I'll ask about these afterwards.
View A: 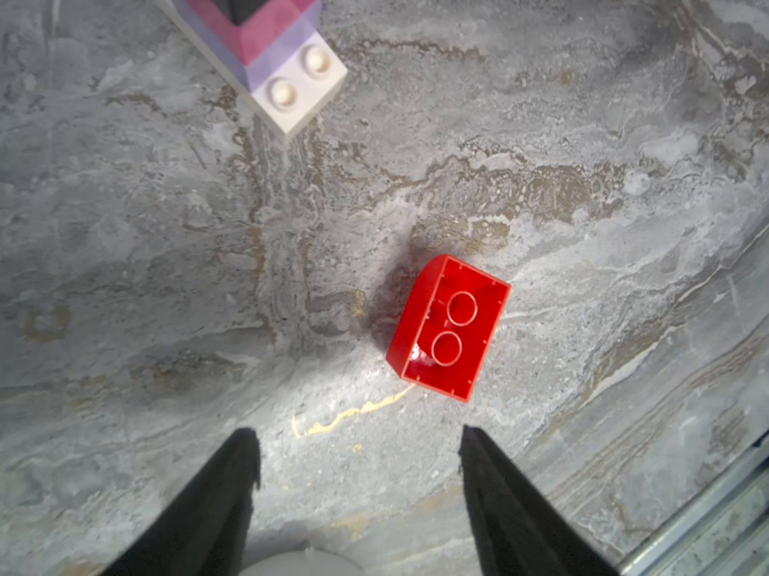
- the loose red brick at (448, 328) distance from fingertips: 6 cm
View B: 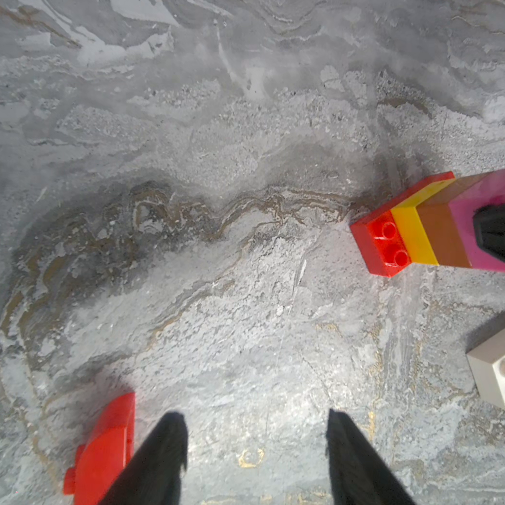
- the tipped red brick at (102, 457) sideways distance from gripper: 6 cm to the left
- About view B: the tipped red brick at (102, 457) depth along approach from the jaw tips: 2 cm
